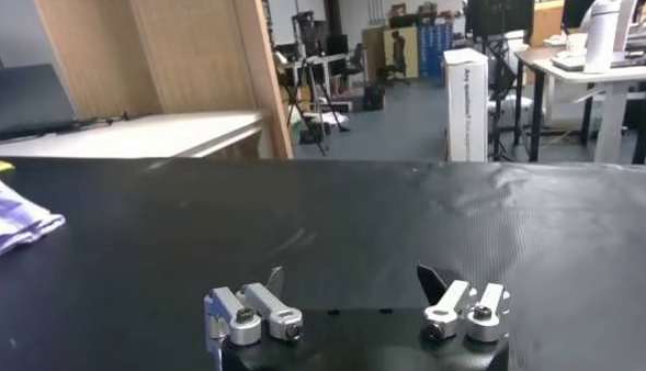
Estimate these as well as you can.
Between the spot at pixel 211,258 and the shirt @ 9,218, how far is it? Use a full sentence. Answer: The real-world distance between the shirt @ 9,218 and the spot at pixel 211,258 is approximately 0.325 metres.
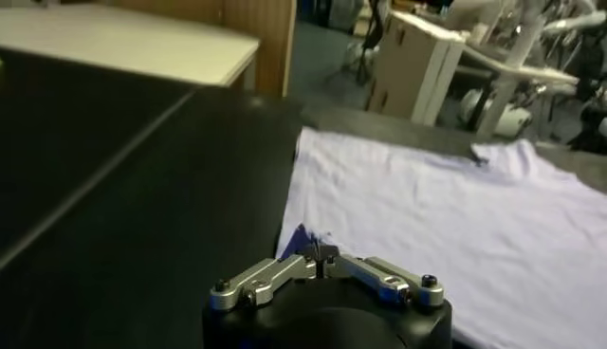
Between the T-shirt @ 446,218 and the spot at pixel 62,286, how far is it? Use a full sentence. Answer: The real-world distance between the spot at pixel 62,286 and the T-shirt @ 446,218 is approximately 0.422 metres.
